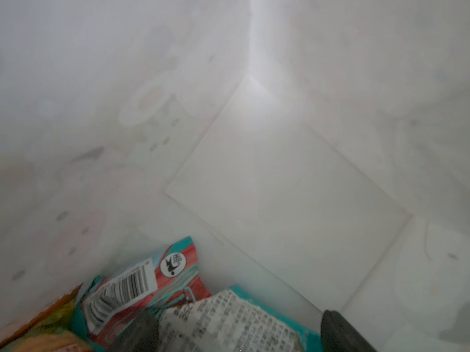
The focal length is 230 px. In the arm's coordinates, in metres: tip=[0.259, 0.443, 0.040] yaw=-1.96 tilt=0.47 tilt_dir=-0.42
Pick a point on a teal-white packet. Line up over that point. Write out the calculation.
Teal-white packet: pixel (238, 343)
Where the gripper would land: (241, 323)
Error right in the image: about -0.001 m
Error up in the image: about -0.004 m
Image right, in the arm's axes = (cos(yaw), sin(yaw)) = (cos(-1.96), sin(-1.96)) = (-0.379, -0.925)
Image up, in the arm's axes = (-sin(yaw), cos(yaw)) = (0.925, -0.379)
Move = error right * image right + error up * image up = -0.001 * (-0.379, -0.925) + (-0.004) * (0.925, -0.379) = (-0.003, 0.002) m
Target = tip + move = (0.259, 0.443) + (-0.003, 0.002) = (0.256, 0.445) m
Length of the move = sqrt((-0.003)^2 + 0.002^2) = 0.004 m
Lined up before moving (within 0.02 m)? 0.004 < 0.02, so yes
